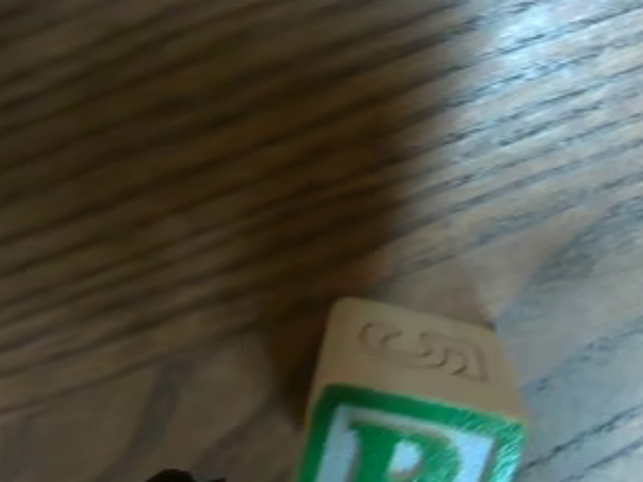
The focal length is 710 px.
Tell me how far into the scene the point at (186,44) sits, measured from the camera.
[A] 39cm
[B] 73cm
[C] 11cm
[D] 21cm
C
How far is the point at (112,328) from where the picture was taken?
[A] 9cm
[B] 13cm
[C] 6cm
B
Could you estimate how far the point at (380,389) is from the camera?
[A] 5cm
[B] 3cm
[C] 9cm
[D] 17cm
C
